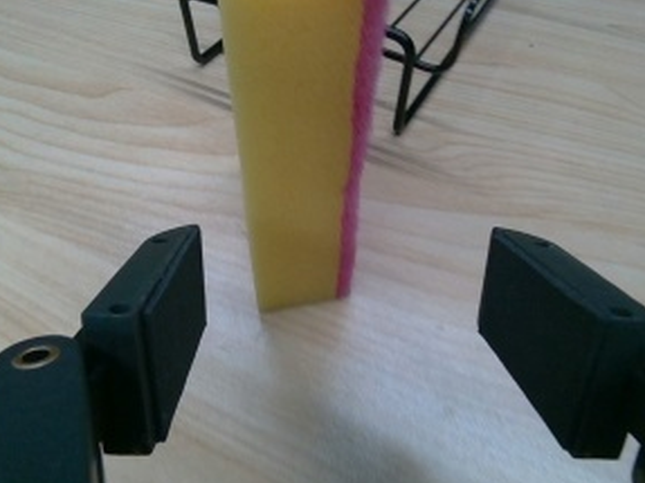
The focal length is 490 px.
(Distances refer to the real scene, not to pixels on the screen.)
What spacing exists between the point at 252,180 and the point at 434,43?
0.184 m

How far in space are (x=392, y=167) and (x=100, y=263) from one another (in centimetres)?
11.7

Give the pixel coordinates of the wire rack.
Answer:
[434,43]

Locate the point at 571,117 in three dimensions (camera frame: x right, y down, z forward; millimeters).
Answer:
(110, -55, 221)

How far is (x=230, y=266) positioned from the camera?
168mm

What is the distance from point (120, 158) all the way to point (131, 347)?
0.154 m

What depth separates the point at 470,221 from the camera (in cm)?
18.3

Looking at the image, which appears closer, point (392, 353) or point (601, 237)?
point (392, 353)

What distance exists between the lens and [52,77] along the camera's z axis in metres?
0.235

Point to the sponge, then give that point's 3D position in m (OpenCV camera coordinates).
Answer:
[295, 133], at (-0.006, -0.023, 0.104)

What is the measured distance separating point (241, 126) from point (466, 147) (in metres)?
0.131

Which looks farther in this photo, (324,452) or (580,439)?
(324,452)

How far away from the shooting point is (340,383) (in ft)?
0.472

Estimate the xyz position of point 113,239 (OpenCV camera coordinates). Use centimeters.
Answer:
(-7.6, -0.1, 17.5)

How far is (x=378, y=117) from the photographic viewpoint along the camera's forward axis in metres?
0.219

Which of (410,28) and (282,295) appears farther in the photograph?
(410,28)

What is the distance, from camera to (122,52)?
0.248 meters

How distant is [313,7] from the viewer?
0.083m

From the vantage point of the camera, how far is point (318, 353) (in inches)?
5.88
